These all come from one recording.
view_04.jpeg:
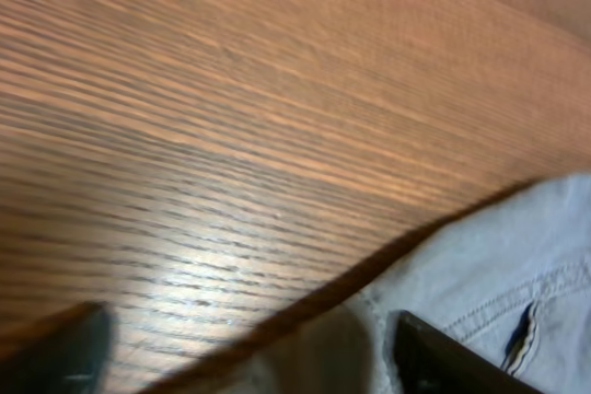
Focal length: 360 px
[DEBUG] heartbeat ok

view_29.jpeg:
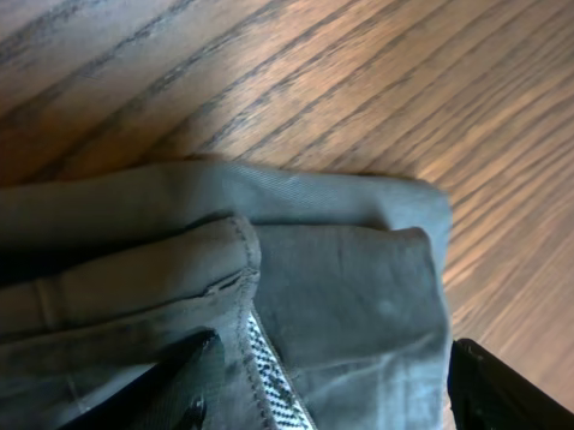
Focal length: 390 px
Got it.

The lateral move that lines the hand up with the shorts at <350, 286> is 0.4 centimeters to the right.
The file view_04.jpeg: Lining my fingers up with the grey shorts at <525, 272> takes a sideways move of 12.9 centimeters to the right.
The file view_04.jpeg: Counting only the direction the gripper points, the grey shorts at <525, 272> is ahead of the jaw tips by 6.3 centimeters.
